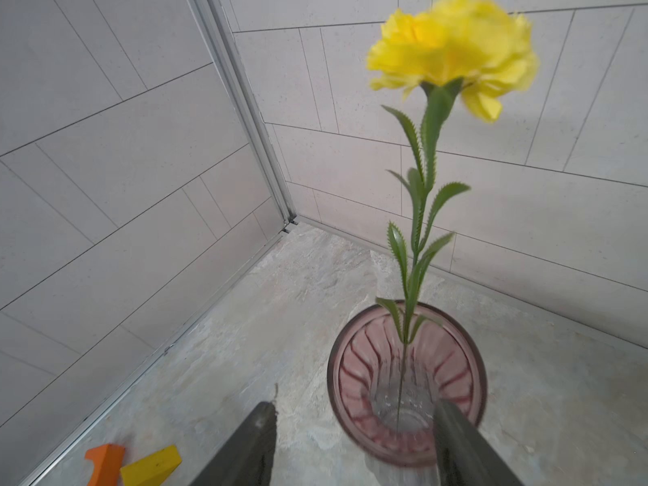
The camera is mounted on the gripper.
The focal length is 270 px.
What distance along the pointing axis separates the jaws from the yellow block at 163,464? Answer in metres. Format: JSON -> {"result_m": 0.140}
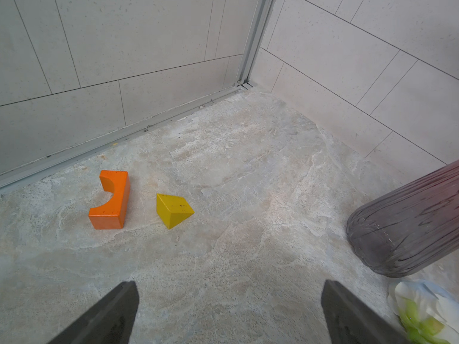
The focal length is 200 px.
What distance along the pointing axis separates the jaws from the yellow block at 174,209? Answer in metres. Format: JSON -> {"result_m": 0.128}
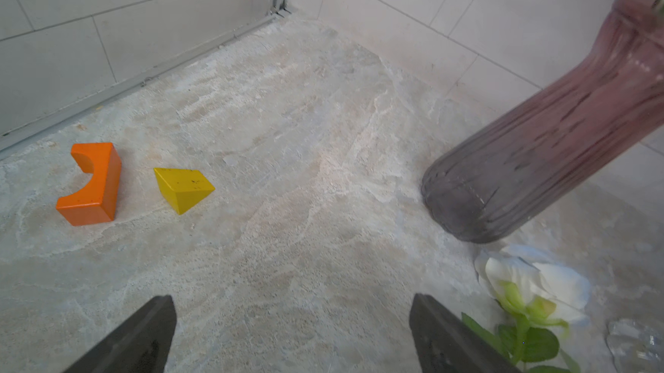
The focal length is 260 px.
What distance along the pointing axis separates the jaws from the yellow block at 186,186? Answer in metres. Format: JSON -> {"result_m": 0.126}
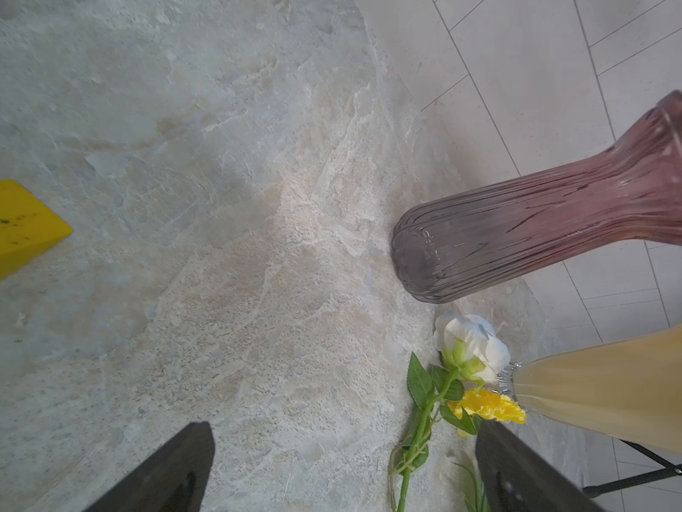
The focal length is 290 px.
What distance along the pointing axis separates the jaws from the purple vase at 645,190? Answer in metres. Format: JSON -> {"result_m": 0.133}
